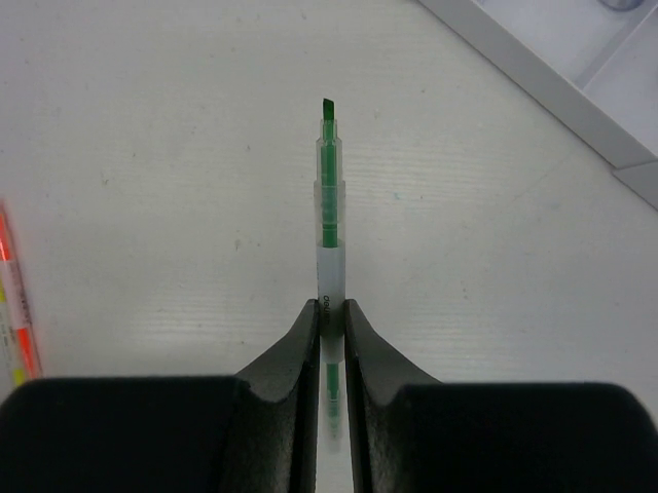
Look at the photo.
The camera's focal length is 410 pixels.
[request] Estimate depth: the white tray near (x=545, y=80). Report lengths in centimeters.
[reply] 23.5
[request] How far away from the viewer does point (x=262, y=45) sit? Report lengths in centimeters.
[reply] 26.6
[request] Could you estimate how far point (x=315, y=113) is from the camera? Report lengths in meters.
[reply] 0.267
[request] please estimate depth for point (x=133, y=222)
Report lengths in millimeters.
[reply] 275
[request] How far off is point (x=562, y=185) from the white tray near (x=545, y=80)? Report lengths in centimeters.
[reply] 6.9
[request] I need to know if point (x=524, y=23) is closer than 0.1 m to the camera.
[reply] no
